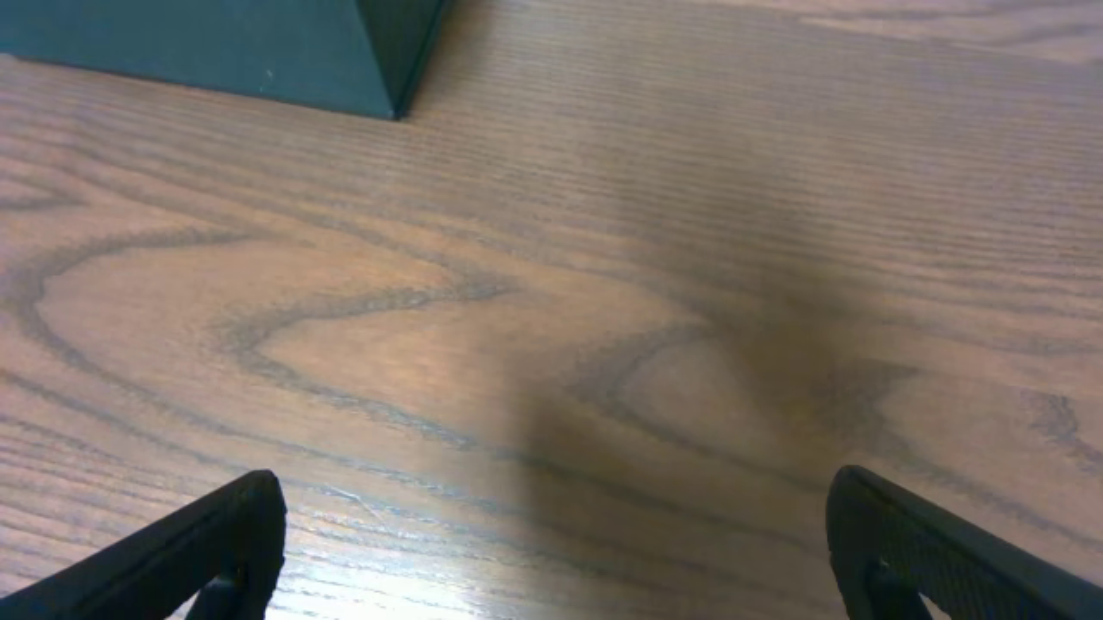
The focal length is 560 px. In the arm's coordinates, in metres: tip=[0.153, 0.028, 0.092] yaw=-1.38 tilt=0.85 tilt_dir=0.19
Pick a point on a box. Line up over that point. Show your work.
Box: at (331, 54)
Going straight down, the gripper lands at: (545, 536)
Error right in the image ~ -0.088 m
Error up in the image ~ 0.180 m
Image right, in the arm's axes = (cos(yaw), sin(yaw)) = (cos(-1.38), sin(-1.38)) = (0.190, -0.982)
Image up, in the arm's axes = (-sin(yaw), cos(yaw)) = (0.982, 0.190)
Move = error right * image right + error up * image up = -0.088 * (0.190, -0.982) + 0.180 * (0.982, 0.190) = (0.160, 0.121) m
Goal = tip + move = (0.153, 0.028) + (0.160, 0.121) = (0.313, 0.149) m
Length of the move = sqrt(0.160**2 + 0.121**2) = 0.201 m
Lined up before the move (within 0.02 m)? 0.201 >= 0.02, so no
